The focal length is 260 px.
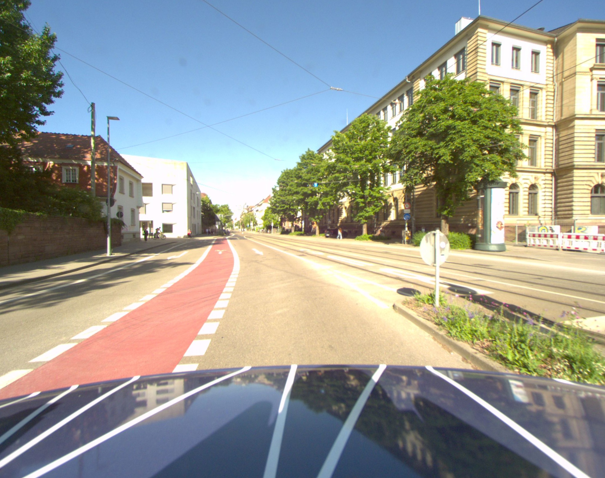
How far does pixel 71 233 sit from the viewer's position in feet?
52.0

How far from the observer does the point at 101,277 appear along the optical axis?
10.1 metres

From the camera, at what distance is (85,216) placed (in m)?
17.4

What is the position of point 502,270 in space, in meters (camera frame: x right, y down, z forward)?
(7.54, 1.18, 10.21)

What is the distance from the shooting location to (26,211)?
1361 centimetres

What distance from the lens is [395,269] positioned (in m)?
10.3

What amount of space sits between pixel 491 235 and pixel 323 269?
12.6m

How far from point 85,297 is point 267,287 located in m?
4.89

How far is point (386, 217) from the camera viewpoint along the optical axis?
122ft

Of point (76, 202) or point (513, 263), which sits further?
point (76, 202)

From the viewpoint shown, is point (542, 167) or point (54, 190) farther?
point (542, 167)

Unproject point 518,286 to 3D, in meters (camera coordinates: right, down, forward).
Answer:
(5.94, 1.30, 7.45)

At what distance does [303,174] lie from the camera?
1715 inches

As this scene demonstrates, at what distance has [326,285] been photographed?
780 centimetres

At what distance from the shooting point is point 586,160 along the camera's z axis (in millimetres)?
24308

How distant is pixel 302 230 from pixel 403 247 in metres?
48.5

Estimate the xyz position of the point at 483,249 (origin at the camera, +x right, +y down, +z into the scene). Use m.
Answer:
(11.49, 0.64, 17.12)

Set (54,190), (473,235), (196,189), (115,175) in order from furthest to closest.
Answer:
(196,189) → (115,175) → (473,235) → (54,190)

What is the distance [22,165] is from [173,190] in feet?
108

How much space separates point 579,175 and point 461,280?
26.4 meters

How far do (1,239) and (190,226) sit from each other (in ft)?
132

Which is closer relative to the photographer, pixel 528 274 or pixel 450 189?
pixel 528 274

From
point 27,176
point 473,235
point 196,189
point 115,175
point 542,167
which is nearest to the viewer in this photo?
point 27,176
